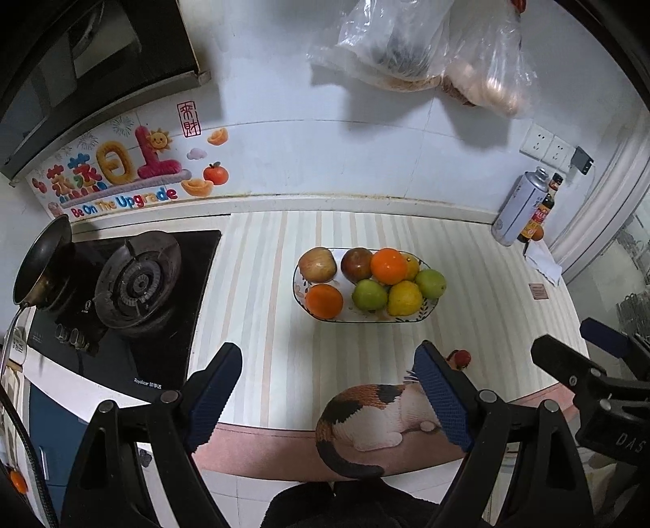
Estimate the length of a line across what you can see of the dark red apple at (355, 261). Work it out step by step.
Actual size ≈ 6.4 cm
Opposite edges: (354, 283), (357, 248)
Size in pixels = √((357 - 354)² + (283 - 248)²) = 35 px
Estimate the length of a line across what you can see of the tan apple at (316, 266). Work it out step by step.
Actual size ≈ 6.5 cm
Opposite edges: (300, 273), (334, 259)
Size in pixels = √((334 - 300)² + (273 - 259)²) = 37 px
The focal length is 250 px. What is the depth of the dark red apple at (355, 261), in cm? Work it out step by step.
Distance = focal length × actual size / size in pixels = 250 × 6.4 / 35 = 45.7 cm
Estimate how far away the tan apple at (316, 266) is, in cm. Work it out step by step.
Distance = focal length × actual size / size in pixels = 250 × 6.5 / 37 = 43.9 cm
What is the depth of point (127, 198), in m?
0.510
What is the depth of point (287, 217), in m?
0.584
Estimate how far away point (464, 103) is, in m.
0.329
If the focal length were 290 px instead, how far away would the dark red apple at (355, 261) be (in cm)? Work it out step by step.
Distance = focal length × actual size / size in pixels = 290 × 6.4 / 35 = 53.0 cm
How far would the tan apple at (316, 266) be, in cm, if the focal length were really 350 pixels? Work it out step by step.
Distance = focal length × actual size / size in pixels = 350 × 6.5 / 37 = 61.5 cm
